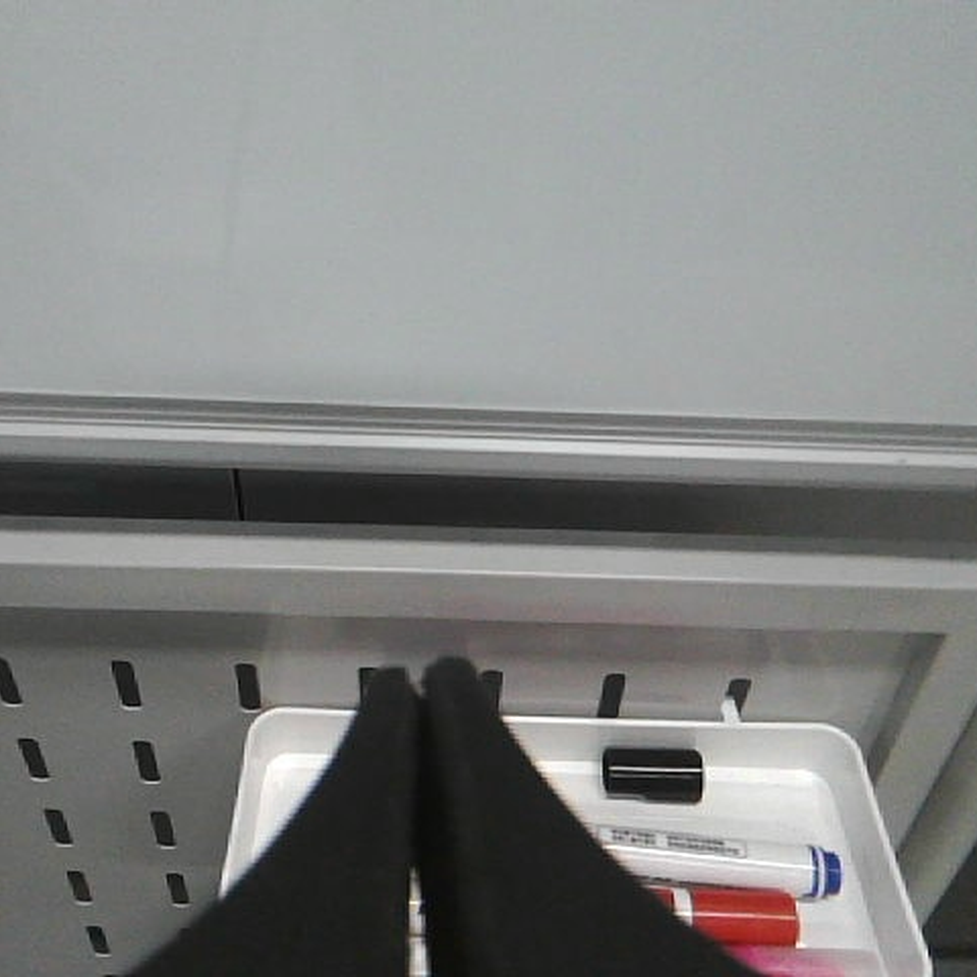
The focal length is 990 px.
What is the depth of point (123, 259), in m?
0.230
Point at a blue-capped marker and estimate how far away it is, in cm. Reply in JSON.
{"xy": [727, 857], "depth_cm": 30.5}
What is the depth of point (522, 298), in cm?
23.5
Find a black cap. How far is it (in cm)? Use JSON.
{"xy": [650, 770], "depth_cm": 33.5}
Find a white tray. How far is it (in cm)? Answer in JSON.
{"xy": [849, 782], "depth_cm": 32.7}
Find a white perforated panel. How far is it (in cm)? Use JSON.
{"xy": [78, 756], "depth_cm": 35.7}
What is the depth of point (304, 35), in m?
0.199
